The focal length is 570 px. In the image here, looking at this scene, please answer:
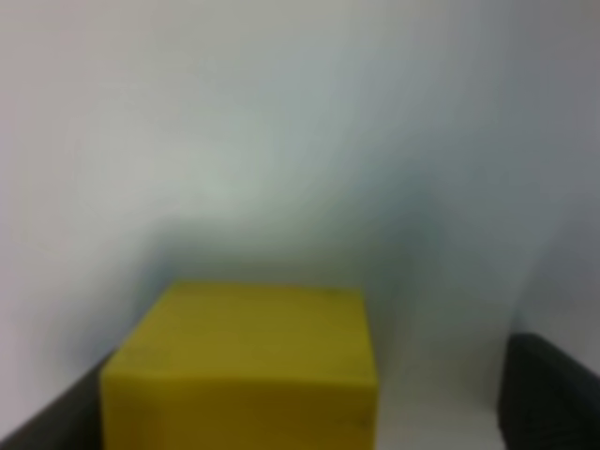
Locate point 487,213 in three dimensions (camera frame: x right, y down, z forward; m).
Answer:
(0.037, -0.003, 0.115)

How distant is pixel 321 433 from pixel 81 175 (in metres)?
0.07

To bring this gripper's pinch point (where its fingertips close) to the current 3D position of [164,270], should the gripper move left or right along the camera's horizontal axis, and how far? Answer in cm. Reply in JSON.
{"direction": "left", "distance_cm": 3.1}

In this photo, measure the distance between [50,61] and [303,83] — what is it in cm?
4.9

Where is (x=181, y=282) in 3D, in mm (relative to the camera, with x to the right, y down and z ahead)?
(-25, 12, 118)

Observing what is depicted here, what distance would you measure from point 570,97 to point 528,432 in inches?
2.51

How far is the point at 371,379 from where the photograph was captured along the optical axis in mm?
86

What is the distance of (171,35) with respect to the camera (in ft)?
0.36

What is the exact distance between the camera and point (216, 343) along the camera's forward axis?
9.4 cm

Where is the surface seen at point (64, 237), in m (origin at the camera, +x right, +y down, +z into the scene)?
(-0.049, 0.002, 0.119)

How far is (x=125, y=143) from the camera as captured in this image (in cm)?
11.4

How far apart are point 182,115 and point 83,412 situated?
5.7 cm

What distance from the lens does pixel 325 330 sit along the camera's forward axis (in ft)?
0.33

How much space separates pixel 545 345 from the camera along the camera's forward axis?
0.358 ft

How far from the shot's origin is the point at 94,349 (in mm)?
124

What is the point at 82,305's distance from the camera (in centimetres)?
12.2

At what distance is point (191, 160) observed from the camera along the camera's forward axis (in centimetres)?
11.5

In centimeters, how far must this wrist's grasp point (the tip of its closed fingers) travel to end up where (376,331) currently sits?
1.5

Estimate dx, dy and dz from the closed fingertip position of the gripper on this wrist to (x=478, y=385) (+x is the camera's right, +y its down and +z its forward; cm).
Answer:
(3.5, 0.4, 0.3)

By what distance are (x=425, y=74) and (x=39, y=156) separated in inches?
3.06

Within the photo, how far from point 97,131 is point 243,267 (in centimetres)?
4.0
